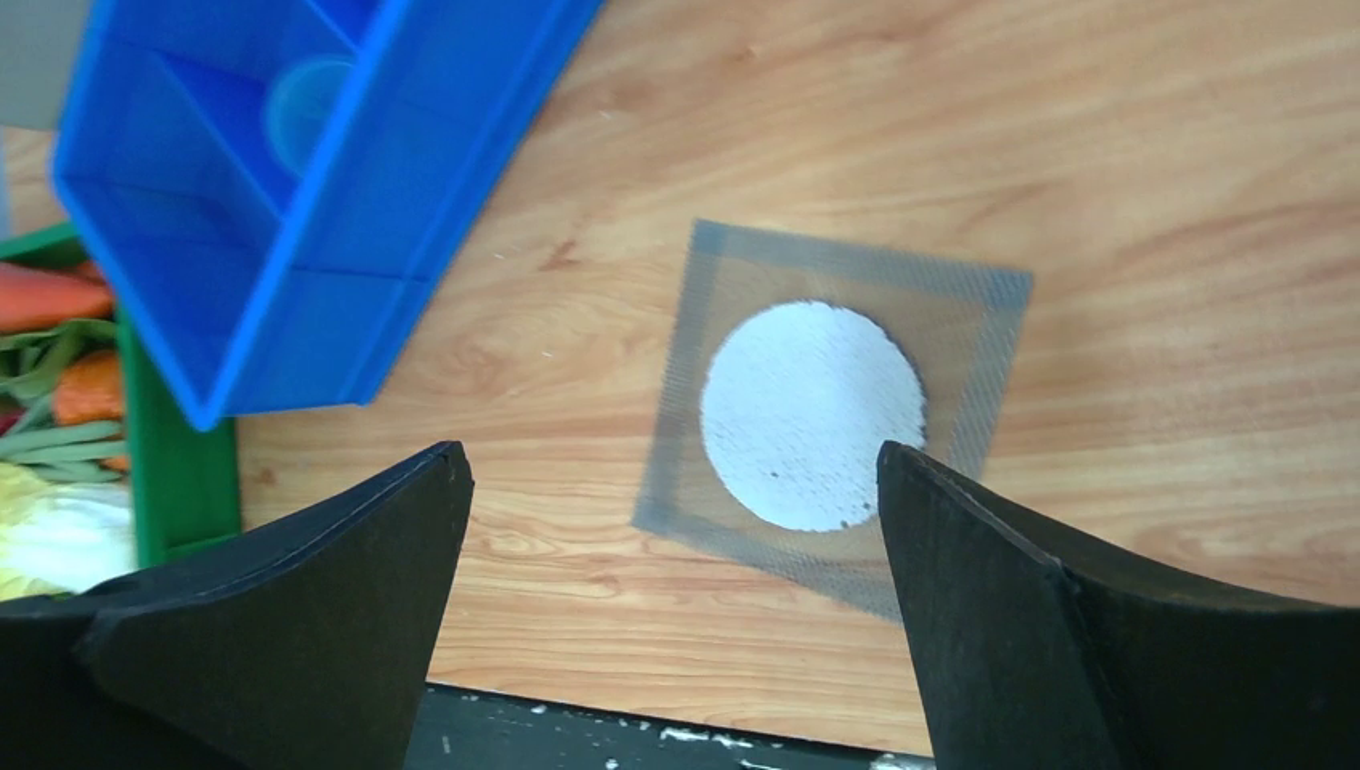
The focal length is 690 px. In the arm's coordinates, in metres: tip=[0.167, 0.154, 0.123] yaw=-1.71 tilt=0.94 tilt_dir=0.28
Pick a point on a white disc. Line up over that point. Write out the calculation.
White disc: pixel (813, 393)
Spot straight below the gripper: (816, 417)
Gap right in the image ≈ -0.001 m
Gap up in the image ≈ 0.009 m
Image right, in the arm's axes = (cos(yaw), sin(yaw)) = (cos(-1.71), sin(-1.71)) = (-0.139, -0.990)
Image up, in the arm's axes = (-sin(yaw), cos(yaw)) = (0.990, -0.139)
Move = gap right × image right + gap up × image up = -0.001 × (-0.139, -0.990) + 0.009 × (0.990, -0.139) = (0.009, 0.000) m
Target = tip + move = (0.167, 0.154) + (0.009, 0.000) = (0.176, 0.154) m
Length of the move = √(0.009² + 0.000²) = 0.009 m
Lined up to begin with (within 0.02 m)? 0.009 < 0.02, so yes
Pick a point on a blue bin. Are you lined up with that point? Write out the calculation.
Blue bin: pixel (313, 209)
Spot straight below the gripper: (816, 417)
Gap right in the image ≈ -0.167 m
Gap up in the image ≈ 0.079 m
Image right, in the arm's axes = (cos(yaw), sin(yaw)) = (cos(-1.71), sin(-1.71)) = (-0.139, -0.990)
Image up, in the arm's axes = (-sin(yaw), cos(yaw)) = (0.990, -0.139)
Move = gap right × image right + gap up × image up = -0.167 × (-0.139, -0.990) + 0.079 × (0.990, -0.139) = (0.101, 0.154) m
Target = tip + move = (0.167, 0.154) + (0.101, 0.154) = (0.268, 0.308) m
Length of the move = √(0.101² + 0.154²) = 0.184 m
Lined up (within 0.02 m)? 0.184 ≥ 0.02, so no
